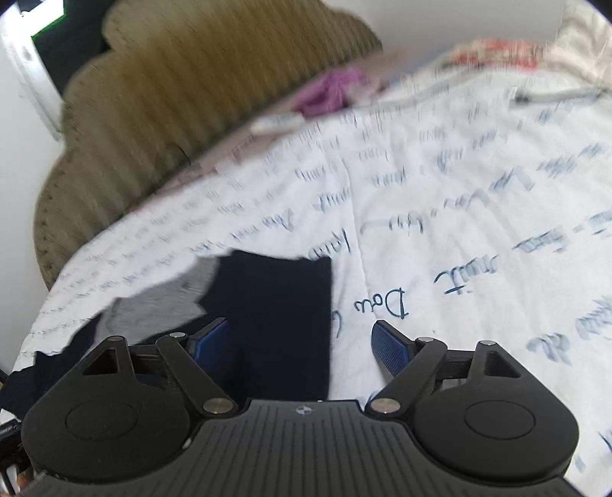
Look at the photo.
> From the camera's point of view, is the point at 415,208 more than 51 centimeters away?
no
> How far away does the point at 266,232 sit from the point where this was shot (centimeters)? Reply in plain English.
Relative to the camera, the point at 266,232 sits at a depth of 28.3 centimeters.
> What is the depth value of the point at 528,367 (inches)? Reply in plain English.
Relative to the camera, the point at 528,367 sits at a depth of 3.9 inches.
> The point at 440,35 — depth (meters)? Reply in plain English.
The point at 440,35 sits 1.093 meters from the camera.
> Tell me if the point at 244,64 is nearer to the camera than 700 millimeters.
no
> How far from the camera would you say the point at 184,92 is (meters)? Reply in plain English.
The camera is separated from the point at 184,92 by 0.841 meters.
